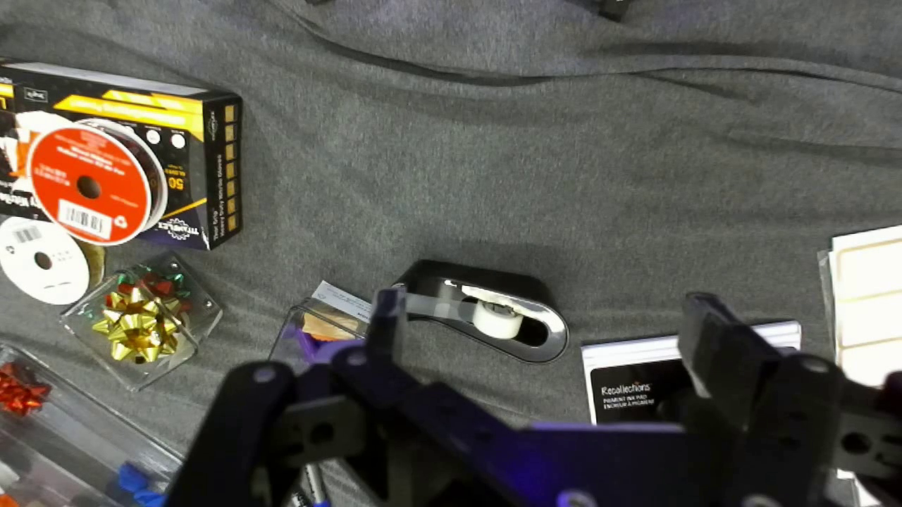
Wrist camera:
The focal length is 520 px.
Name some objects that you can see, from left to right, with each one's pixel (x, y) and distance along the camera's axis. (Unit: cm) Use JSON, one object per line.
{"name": "clear plastic tray", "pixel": [70, 450], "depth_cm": 62.8}
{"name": "gold gift bow", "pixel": [135, 324], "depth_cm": 46.7}
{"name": "clear plastic tray", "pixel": [161, 279], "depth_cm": 50.6}
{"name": "clear plastic tray", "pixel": [294, 347], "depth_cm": 51.6}
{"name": "black ink pad package", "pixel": [641, 379], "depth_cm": 52.3}

